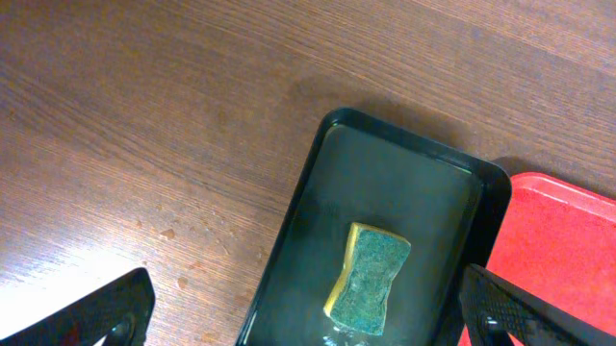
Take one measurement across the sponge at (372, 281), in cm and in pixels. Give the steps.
Real span ≈ 4.8 cm
Edges: (342, 271), (390, 287)
Span in the image = sqrt((390 - 342)^2 + (287 - 271)^2) = 51 px
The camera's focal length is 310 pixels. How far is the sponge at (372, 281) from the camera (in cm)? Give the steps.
Depth = focal length * real span / span in the image = 310 * 4.8 / 51 = 29.2 cm
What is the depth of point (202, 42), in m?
0.33
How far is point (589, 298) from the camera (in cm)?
32.0
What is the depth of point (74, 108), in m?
0.32
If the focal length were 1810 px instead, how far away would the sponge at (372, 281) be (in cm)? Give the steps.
Depth = focal length * real span / span in the image = 1810 * 4.8 / 51 = 170.4 cm
